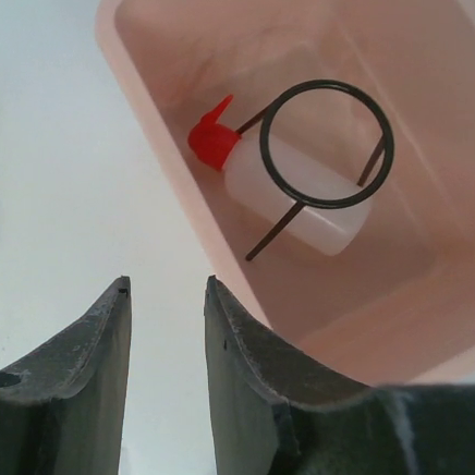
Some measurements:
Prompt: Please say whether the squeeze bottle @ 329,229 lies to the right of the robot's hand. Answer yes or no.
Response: yes

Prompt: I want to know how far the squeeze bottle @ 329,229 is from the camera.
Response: approximately 13.8 in

